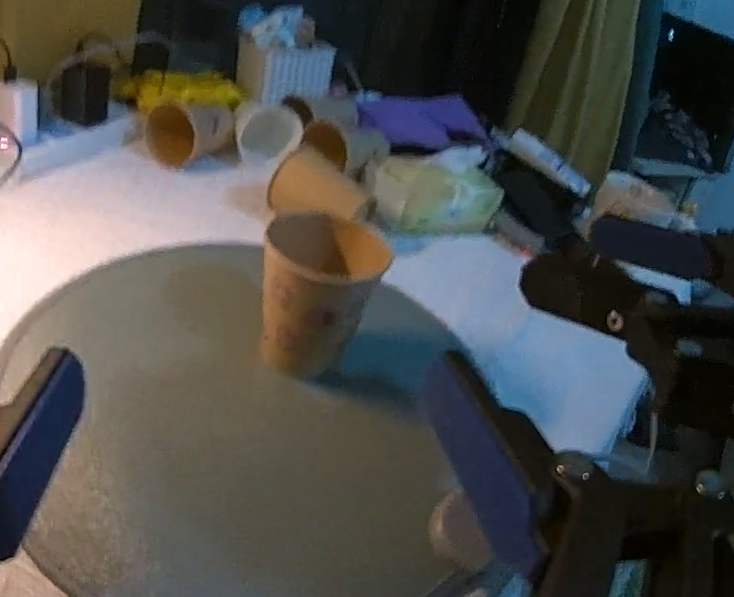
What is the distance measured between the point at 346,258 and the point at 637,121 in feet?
3.612

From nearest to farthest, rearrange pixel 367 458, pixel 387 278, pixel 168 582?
pixel 168 582 < pixel 367 458 < pixel 387 278

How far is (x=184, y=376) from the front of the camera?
292 millimetres

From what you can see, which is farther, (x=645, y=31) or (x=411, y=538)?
(x=645, y=31)

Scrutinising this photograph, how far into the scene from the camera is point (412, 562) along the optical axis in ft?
0.780

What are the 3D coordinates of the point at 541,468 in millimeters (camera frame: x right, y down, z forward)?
(32, 30, 86)

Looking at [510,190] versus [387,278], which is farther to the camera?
[510,190]

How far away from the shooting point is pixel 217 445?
261 mm

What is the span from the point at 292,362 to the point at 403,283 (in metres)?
0.157

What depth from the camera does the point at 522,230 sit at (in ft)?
1.727

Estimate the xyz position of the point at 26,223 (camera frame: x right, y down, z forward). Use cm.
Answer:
(-27.7, -5.6, 36.0)

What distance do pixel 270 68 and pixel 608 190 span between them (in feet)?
1.384

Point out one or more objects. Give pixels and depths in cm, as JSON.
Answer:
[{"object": "mat", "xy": [218, 489], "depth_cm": 24.1}]

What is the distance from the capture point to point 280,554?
223 mm

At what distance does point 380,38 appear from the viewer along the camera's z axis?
1.078 meters

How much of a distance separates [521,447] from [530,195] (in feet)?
1.822

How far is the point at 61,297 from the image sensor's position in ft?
1.010

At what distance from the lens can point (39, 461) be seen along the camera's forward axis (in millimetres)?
81
